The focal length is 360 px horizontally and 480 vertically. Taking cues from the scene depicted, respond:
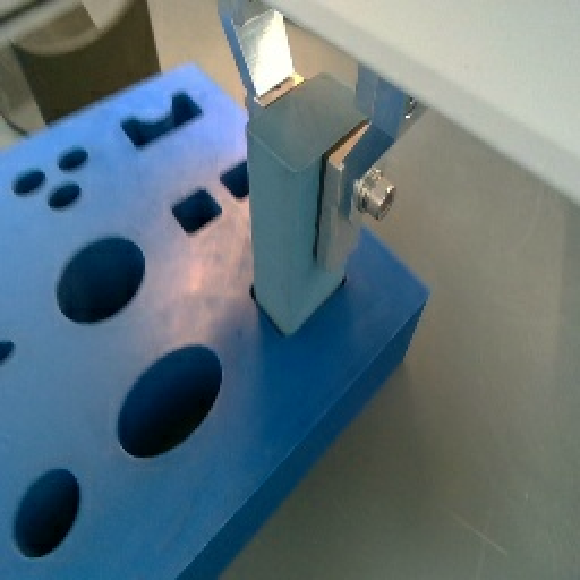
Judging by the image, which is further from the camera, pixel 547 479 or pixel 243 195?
pixel 243 195

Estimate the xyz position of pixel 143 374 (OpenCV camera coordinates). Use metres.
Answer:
(-0.061, 0.027, 0.155)

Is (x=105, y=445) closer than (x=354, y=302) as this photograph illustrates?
Yes

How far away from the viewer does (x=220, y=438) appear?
142 mm

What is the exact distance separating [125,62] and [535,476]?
14.59 inches

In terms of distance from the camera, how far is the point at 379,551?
0.551ft

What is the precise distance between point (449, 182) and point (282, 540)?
24.7 centimetres

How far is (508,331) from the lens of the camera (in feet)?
0.749

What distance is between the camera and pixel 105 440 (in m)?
0.140

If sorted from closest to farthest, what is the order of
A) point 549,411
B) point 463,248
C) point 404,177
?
point 549,411, point 463,248, point 404,177

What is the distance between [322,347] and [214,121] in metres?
0.150

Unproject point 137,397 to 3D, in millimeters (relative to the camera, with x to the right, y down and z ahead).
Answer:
(-64, 35, 156)

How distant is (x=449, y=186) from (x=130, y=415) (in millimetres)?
270

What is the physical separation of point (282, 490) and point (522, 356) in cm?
16.6

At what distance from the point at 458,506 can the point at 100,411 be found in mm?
173

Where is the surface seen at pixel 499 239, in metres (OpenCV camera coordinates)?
(0.164, -0.030, 0.267)

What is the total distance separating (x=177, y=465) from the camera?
13.6 centimetres

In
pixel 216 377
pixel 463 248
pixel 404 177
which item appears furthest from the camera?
pixel 404 177

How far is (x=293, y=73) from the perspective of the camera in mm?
135

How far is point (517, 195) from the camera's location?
291 millimetres

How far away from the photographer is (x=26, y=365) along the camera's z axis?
15.4 cm

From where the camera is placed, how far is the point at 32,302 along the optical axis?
0.170 m

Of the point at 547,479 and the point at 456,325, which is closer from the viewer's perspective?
the point at 547,479
